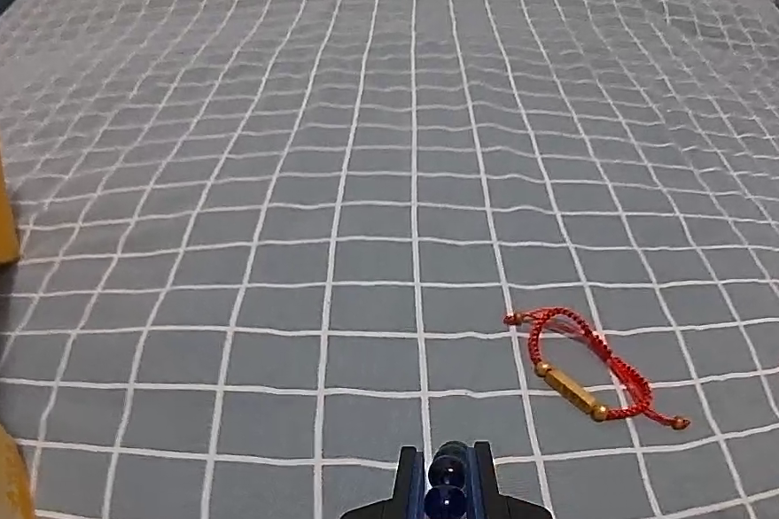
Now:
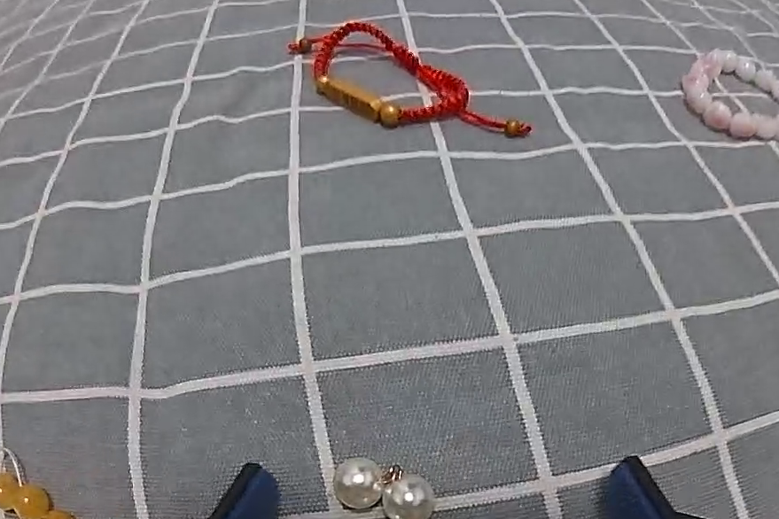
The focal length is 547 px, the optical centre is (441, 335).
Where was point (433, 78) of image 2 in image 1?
[622, 370]
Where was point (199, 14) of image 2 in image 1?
[403, 245]
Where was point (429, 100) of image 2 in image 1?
[622, 394]
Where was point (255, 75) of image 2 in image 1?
[480, 343]
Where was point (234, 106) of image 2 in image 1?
[472, 379]
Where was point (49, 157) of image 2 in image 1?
[302, 395]
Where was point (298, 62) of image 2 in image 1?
[513, 334]
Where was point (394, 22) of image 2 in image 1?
[580, 294]
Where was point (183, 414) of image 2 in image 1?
out of view
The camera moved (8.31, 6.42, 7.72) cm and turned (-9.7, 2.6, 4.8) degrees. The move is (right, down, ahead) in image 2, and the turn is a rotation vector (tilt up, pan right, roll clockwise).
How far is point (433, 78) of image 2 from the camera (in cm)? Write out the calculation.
Match in image 1: (622, 370)
Lens distortion: too large to triangulate
Estimated depth ≈ 19.1 cm
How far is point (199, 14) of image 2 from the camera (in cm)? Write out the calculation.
Match in image 1: (403, 245)
Lens distortion: too large to triangulate
Estimated depth ≈ 23.0 cm
